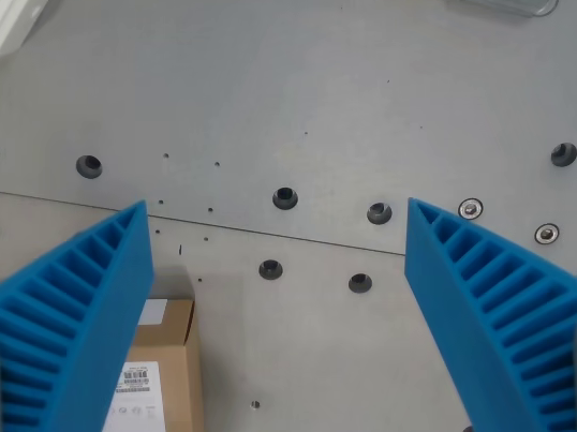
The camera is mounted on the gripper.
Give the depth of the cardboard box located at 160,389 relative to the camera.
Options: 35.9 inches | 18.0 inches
18.0 inches

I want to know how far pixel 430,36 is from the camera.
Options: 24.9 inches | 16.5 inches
16.5 inches

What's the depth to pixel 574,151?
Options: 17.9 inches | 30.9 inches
17.9 inches

